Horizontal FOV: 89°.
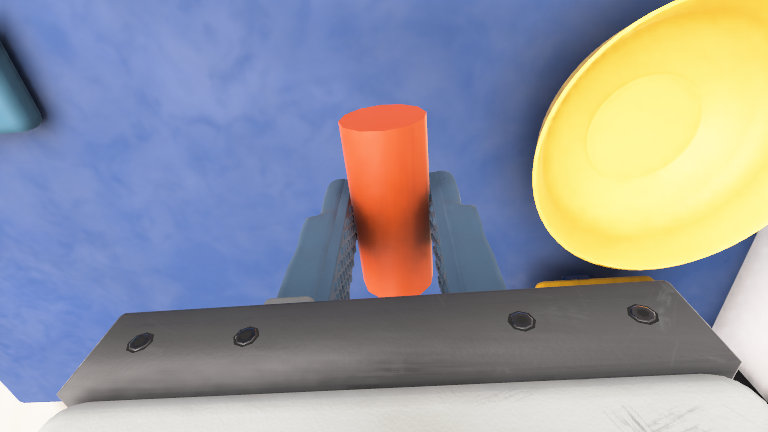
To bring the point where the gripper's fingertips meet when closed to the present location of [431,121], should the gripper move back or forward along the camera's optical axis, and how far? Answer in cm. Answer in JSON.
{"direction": "forward", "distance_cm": 13.5}

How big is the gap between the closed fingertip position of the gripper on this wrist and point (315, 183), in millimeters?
177

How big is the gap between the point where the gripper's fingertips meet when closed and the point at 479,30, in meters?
0.17

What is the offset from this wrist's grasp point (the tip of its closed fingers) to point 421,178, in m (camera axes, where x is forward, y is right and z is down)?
(-0.030, 0.010, -0.005)

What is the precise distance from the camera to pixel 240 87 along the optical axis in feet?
0.95

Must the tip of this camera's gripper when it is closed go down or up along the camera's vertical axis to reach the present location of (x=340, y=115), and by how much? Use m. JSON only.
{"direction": "up", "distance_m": 0.069}

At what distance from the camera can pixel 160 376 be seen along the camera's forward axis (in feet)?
0.22

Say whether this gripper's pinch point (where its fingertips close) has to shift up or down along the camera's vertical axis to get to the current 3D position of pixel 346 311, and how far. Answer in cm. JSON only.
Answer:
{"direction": "down", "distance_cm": 2.7}

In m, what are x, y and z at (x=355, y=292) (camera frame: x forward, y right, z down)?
(0.390, -0.029, 0.077)

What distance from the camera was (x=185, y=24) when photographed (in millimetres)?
268

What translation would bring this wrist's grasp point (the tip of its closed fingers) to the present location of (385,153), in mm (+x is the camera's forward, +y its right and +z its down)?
(-41, -3, -11)

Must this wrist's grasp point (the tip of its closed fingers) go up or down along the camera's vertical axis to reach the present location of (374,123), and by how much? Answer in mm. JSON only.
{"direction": "up", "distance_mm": 22}

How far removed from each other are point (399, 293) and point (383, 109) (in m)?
0.07

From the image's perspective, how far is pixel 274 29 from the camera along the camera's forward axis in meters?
0.27

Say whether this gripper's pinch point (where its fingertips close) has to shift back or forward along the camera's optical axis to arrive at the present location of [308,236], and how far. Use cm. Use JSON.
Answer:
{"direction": "back", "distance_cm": 4.0}

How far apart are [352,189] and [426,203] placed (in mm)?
27

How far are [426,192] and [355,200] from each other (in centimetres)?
2.6

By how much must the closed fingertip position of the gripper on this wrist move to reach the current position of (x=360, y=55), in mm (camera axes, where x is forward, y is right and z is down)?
(112, -20, -105)

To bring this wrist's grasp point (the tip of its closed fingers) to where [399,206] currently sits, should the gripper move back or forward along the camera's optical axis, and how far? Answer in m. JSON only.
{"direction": "back", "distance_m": 0.030}

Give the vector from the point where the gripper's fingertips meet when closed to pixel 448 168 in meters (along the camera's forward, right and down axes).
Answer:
(0.155, 0.049, -0.031)
